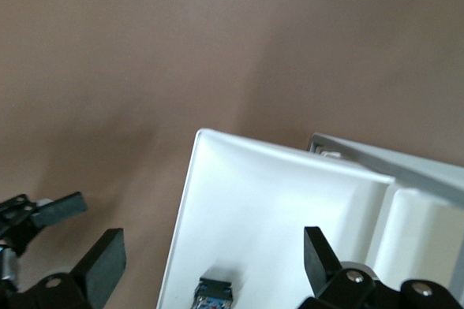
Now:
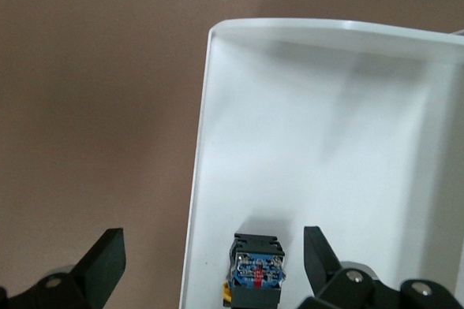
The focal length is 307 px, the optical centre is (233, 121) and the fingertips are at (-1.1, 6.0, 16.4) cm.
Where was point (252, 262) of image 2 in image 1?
[209, 303]
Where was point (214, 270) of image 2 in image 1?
[181, 304]
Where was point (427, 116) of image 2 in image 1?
[354, 203]
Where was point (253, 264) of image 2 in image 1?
[209, 305]
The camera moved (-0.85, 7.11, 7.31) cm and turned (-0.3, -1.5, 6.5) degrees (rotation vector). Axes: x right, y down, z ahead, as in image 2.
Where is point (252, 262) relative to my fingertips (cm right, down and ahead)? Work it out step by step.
Match in image 1: (209, 303)
Lens distortion: small
Without the rotation = (209, 303) rotated by (0.3, 1.5, -6.5) degrees = (238, 302)
Parallax in y = 302 - 262 = 40 px
Pixels from centre = 302 - 121 = 181 px
Depth = (focal length * move down - pixels from centre * move ahead) / parallax = (307 * 7.11 - 181 * 7.31) / 40 = (2182.77 - 1323.11) / 40 = 859.66 / 40 = 21.5 cm
Right of the camera = (x - centre x) * depth / focal length = (252 - 233) * 21.5 / 307 = 1.3 cm
Down from the camera = (y - centre y) * depth / focal length = (262 - 121) * 21.5 / 307 = 9.9 cm
From the fingertips = (right, down, depth) - fingertips = (1.3, 9.9, 21.5) - (-1.1, 6.0, 16.4) = (2.4, 3.9, 5.1) cm
Between the fingers? no
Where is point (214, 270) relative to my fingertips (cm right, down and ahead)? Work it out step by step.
Match in image 1: (181, 304)
Lens distortion: small
Without the rotation = (181, 304) rotated by (0.3, 1.5, -6.5) degrees = (210, 305)
Parallax in y = 305 - 270 = 35 px
Pixels from centre = 305 - 121 = 184 px
Depth = (focal length * move down - pixels from centre * move ahead) / parallax = (307 * 7.11 - 184 * 7.31) / 35 = (2182.77 - 1345.04) / 35 = 837.73 / 35 = 23.9 cm
Right of the camera = (x - centre x) * depth / focal length = (214 - 233) * 23.9 / 307 = -1.5 cm
Down from the camera = (y - centre y) * depth / focal length = (270 - 121) * 23.9 / 307 = 11.6 cm
From the fingertips = (right, down, depth) - fingertips = (-1.5, 11.6, 23.9) - (-1.1, 6.0, 16.4) = (-0.4, 5.6, 7.5) cm
Between the fingers? no
